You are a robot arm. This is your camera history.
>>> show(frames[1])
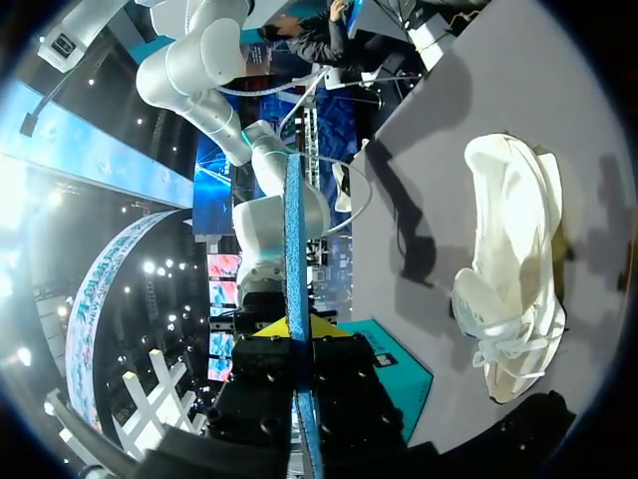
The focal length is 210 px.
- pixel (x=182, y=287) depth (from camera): 17.1 feet
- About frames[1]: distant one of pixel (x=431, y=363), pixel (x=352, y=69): Pixel (x=352, y=69)
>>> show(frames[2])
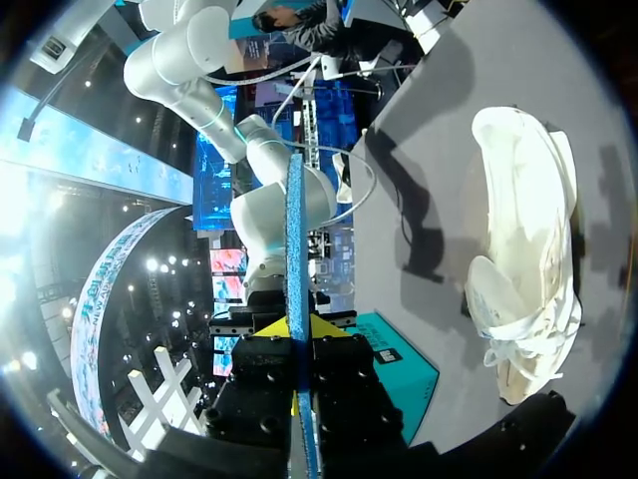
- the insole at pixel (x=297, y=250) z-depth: 0.3 feet
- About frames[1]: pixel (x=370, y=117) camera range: 7.5 feet
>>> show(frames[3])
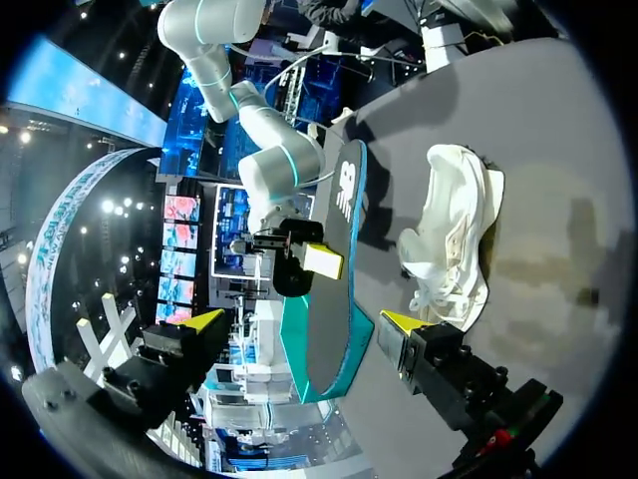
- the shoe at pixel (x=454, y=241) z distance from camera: 0.6 feet
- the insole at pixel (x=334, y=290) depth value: 0.6 feet
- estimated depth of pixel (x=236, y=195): 18.2 feet
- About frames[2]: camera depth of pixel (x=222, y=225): 7.3 feet
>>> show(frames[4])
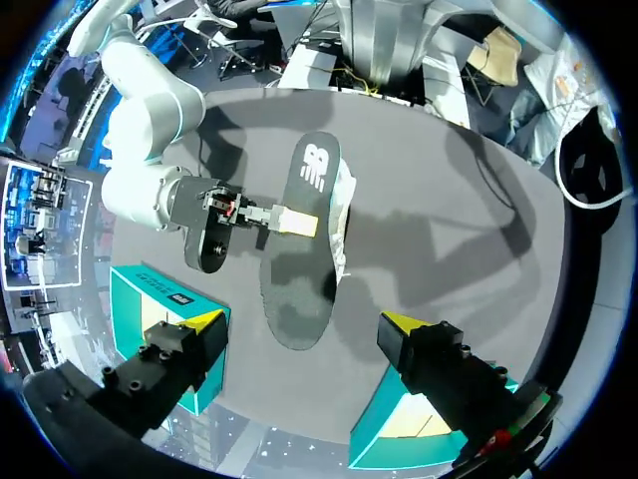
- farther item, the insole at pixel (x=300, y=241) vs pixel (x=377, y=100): Pixel (x=377, y=100)
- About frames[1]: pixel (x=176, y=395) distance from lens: 11.6 feet
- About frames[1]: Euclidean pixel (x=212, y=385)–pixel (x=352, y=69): 26.9 feet
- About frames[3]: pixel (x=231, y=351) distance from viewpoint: 16.0 feet
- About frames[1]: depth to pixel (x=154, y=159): 12.7 feet
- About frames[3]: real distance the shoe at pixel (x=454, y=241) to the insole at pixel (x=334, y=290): 0.5 feet
